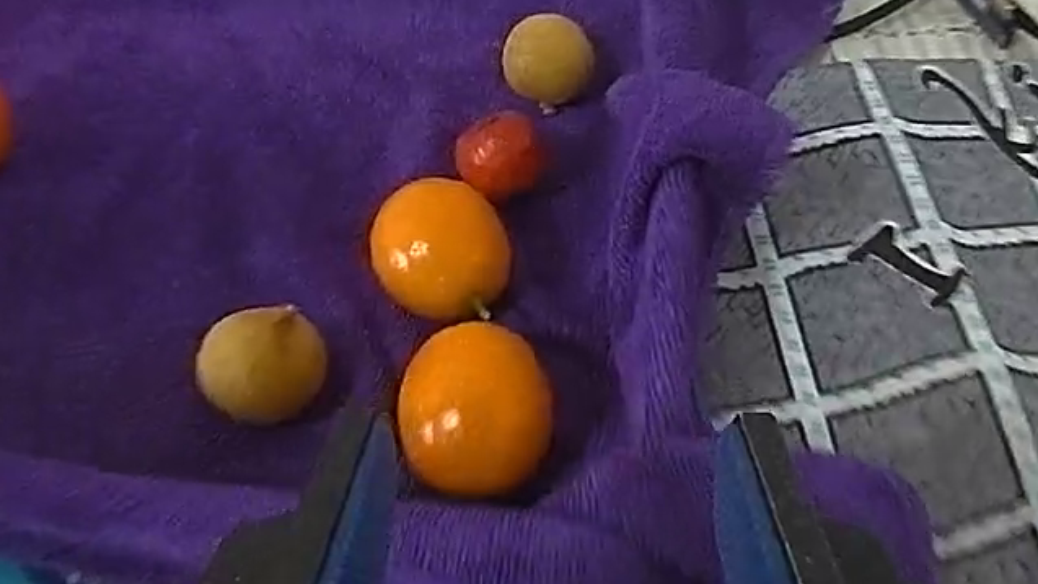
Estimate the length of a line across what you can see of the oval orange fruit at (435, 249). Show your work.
True span ≈ 3.2 cm
Opposite edges: (369, 249), (510, 249)
Span in pixels = 510 − 369 = 141 px
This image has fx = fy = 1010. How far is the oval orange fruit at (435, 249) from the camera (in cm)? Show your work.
Distance from the camera = focal length × true span ÷ span in pixels = 1010 × 3.2 ÷ 141 = 22.9 cm
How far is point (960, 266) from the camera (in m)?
0.228
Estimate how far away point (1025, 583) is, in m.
0.175
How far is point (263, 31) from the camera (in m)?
0.308
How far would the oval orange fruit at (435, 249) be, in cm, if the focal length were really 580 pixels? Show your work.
Distance from the camera = focal length × true span ÷ span in pixels = 580 × 3.2 ÷ 141 = 13.2 cm
